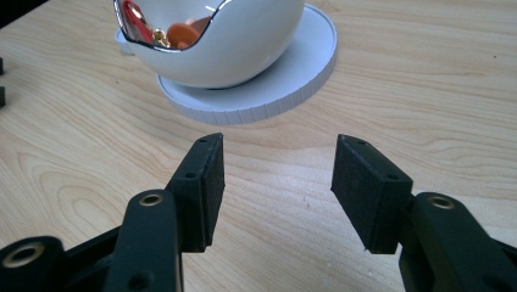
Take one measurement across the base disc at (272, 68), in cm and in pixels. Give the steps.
True size ≈ 14.6 cm
Opposite edges: (180, 113), (337, 38)
Size in the image = √((337 - 180)² + (113 - 38)²) = 174 px
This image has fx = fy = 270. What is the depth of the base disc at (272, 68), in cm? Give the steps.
Depth = focal length × true size / size in the image = 270 × 14.6 / 174 = 22.7 cm
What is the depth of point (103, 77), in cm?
28.7
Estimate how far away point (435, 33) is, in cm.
22.6
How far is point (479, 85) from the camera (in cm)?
18.6
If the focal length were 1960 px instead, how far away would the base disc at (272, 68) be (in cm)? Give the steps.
Depth = focal length × true size / size in the image = 1960 × 14.6 / 174 = 164.5 cm
